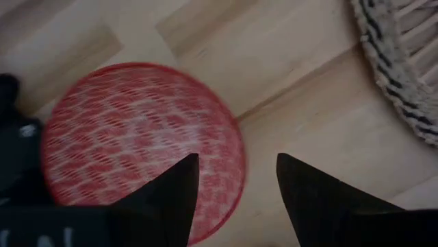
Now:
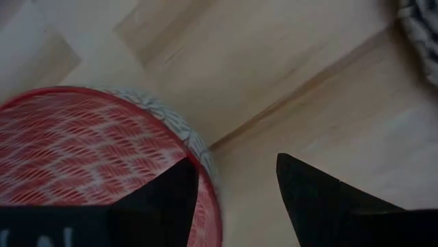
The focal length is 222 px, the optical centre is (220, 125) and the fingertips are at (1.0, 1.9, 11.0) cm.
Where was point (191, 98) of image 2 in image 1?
[215, 85]
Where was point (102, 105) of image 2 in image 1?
[146, 84]
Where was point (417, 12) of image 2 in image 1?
[370, 38]
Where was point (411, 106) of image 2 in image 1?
[367, 102]
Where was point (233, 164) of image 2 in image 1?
[244, 138]
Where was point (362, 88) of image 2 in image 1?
[335, 87]
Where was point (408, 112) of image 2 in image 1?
[365, 107]
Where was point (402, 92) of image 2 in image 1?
[361, 93]
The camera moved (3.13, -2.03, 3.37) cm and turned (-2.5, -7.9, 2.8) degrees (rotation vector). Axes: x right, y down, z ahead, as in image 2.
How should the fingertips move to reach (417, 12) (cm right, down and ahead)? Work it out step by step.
Same point in image 1: (370, 38)
Lens distortion: small
With the camera's turn undone = (370, 38) rotated by (2.5, 7.9, -2.8) degrees = (418, 7)
Shift in y = 7 - 12 = -5 px, too small to triangulate
Estimated depth ≈ 10.0 cm
Right of the camera = (x - centre x) × depth / focal length = (417 - 220) × 10.0 / 222 = 8.9 cm
Down from the camera = (y - centre y) × depth / focal length = (12 - 125) × 10.0 / 222 = -5.1 cm
Offset = (right, down, depth) - fingertips = (8.9, -5.1, 10.0) - (1.0, 1.9, 11.0) = (7.9, -7.0, -1.0) cm
Between the fingers? no
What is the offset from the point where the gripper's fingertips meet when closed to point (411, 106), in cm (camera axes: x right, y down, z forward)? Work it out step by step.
Same point in image 1: (367, 102)
Lens distortion: small
With the camera's turn undone = (367, 102) rotated by (2.5, 7.9, -2.8) degrees = (415, 80)
Shift in y = 80 - 106 = -26 px
Pixels from centre = 80 - 125 = -45 px
Depth = (focal length × move down - pixels from centre × move ahead) / shift = (222 × (-2.03) - (-45) × 3.37) / (-26) = (-450.66 - (-151.65)) / (-26) = -299.01 / (-26) = 11.5 cm
Right of the camera = (x - centre x) × depth / focal length = (411 - 220) × 11.5 / 222 = 9.9 cm
Down from the camera = (y - centre y) × depth / focal length = (106 - 125) × 11.5 / 222 = -1.0 cm
Offset = (right, down, depth) - fingertips = (9.9, -1.0, 11.5) - (1.0, 1.9, 11.0) = (8.9, -2.9, 0.5) cm
Between the fingers? no
